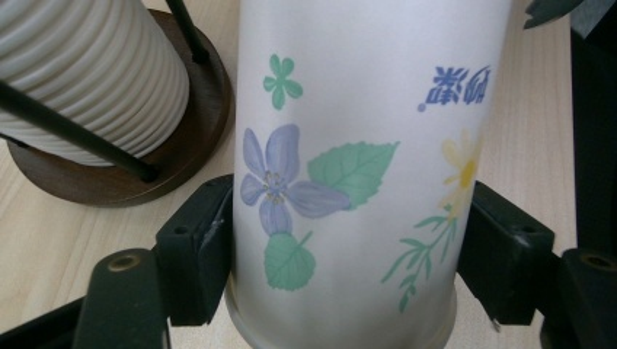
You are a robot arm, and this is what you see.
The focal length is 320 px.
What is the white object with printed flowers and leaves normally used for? holding drinks
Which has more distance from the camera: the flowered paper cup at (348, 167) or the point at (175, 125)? The point at (175, 125) is the farther one.
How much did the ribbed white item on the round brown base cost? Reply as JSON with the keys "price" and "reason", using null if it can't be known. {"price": null, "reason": "The photo doesn't show what it cost, so I can't tell."}
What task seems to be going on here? The black gripper is grasping an upside-down paper cup, perhaps to move it.
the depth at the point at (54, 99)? Its depth is about 9.6 cm.
